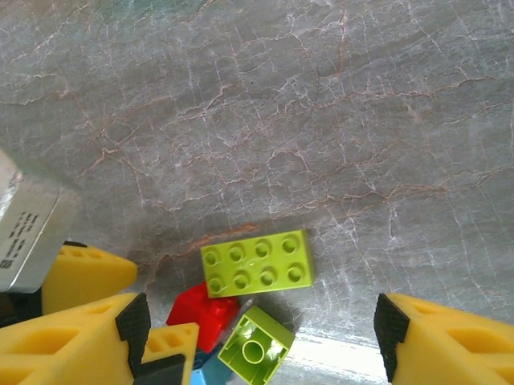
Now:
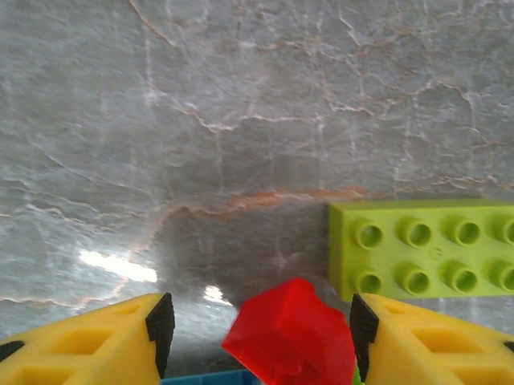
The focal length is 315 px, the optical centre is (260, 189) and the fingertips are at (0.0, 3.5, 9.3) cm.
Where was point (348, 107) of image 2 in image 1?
[233, 180]
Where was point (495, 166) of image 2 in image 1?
[329, 189]
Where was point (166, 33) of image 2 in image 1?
[143, 171]
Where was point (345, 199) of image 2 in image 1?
[245, 231]
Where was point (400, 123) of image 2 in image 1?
[263, 180]
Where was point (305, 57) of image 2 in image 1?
[205, 162]
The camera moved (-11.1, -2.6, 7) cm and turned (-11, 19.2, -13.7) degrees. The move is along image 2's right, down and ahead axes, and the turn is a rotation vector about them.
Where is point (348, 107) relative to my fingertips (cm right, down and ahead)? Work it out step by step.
In image 1: (233, 180)
Lens distortion: small
Corrected for the turn = (233, 180) rotated by (11, -19.2, 13.7) degrees = (129, 94)
Disparity in x = 129 - 348 = -219 px
Pixels from centre = 129 - 260 = -131 px
Depth = (focal length × move right - pixels from centre × move ahead) / disparity = (315 × (-11.1) - (-131) × 7) / (-219) = (-3496.5 - (-917)) / (-219) = -2579.5 / (-219) = 11.8 cm
Right of the camera = (x - centre x) × depth / focal length = (348 - 260) × 11.8 / 315 = 3.3 cm
Down from the camera = (y - centre y) × depth / focal length = (107 - 189) × 11.8 / 315 = -3.1 cm
Offset = (right, down, depth) - fingertips = (3.3, -3.1, 11.8) - (0.0, 3.5, 9.3) = (3.3, -6.6, 2.5) cm
Between the fingers? no
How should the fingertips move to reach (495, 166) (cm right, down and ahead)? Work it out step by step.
In image 1: (329, 189)
Lens distortion: small
Corrected for the turn = (329, 189) rotated by (11, -19.2, 13.7) degrees = (228, 132)
Disparity in x = 228 - 495 = -267 px
Pixels from centre = 228 - 260 = -32 px
Depth = (focal length × move right - pixels from centre × move ahead) / disparity = (315 × (-11.1) - (-32) × 7) / (-267) = (-3496.5 - (-224)) / (-267) = -3272.5 / (-267) = 12.3 cm
Right of the camera = (x - centre x) × depth / focal length = (495 - 260) × 12.3 / 315 = 9.2 cm
Down from the camera = (y - centre y) × depth / focal length = (166 - 189) × 12.3 / 315 = -0.9 cm
Offset = (right, down, depth) - fingertips = (9.2, -0.9, 12.3) - (0.0, 3.5, 9.3) = (9.2, -4.4, 3.0) cm
Between the fingers? no
